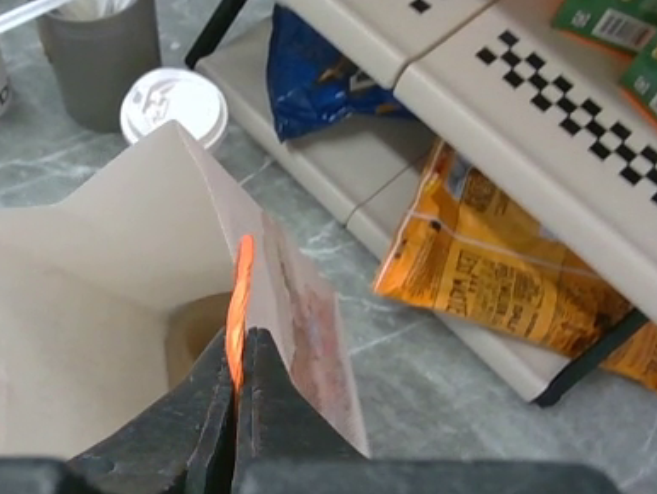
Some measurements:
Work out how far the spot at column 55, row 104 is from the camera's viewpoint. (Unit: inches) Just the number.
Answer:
26.5
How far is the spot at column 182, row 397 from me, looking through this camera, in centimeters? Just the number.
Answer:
10.0
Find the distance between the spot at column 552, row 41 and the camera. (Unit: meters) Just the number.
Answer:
0.483
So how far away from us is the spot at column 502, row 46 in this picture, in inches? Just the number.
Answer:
18.7
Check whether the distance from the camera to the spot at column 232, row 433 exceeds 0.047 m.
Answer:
yes
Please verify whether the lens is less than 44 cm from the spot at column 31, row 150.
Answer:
no
